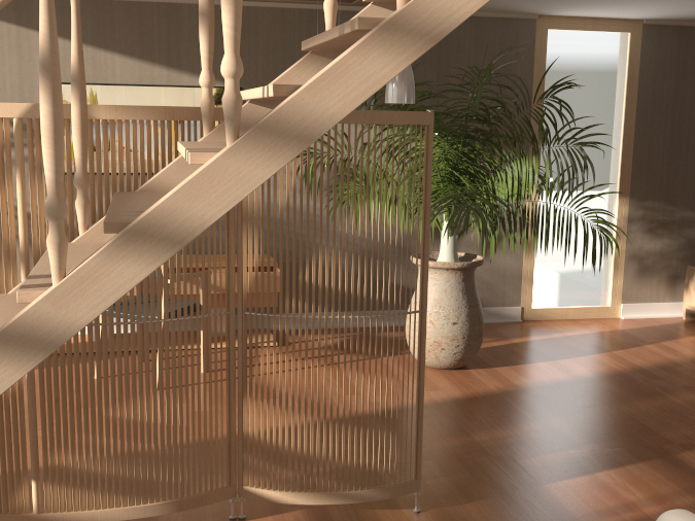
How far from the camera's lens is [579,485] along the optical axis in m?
4.09

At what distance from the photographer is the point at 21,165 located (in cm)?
316

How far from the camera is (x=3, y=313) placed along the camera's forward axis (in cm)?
276

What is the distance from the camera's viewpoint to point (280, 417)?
140 inches

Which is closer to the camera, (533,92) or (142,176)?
(142,176)

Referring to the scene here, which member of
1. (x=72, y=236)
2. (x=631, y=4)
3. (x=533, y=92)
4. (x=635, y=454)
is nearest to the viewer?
(x=72, y=236)

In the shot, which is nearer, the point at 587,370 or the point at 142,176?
the point at 142,176

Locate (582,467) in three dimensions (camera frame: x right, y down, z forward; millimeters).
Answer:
(1114, 984, 4293)

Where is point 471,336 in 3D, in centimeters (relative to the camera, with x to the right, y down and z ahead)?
(79, 48, 581)

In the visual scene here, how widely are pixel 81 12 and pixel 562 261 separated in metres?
4.11

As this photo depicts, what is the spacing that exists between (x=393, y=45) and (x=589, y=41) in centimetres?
537

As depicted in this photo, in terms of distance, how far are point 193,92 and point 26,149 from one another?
4.03 feet

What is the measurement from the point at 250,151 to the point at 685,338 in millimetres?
5548

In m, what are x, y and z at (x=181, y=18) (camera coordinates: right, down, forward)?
(-1.17, -1.71, 6.50)

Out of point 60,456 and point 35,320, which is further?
point 60,456

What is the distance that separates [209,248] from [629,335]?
450 cm

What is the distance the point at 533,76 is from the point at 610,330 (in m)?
2.07

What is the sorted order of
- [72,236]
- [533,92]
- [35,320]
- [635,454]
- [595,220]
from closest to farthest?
1. [35,320]
2. [72,236]
3. [635,454]
4. [595,220]
5. [533,92]

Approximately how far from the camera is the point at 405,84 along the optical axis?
4.17 m

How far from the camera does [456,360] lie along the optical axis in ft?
19.2

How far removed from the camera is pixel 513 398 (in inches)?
210

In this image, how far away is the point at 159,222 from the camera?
221 centimetres

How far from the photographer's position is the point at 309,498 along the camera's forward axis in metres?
3.59
